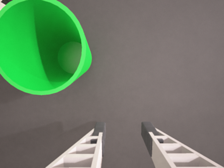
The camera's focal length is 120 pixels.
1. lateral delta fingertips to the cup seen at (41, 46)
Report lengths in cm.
9 left
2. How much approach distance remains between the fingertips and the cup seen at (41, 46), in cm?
3
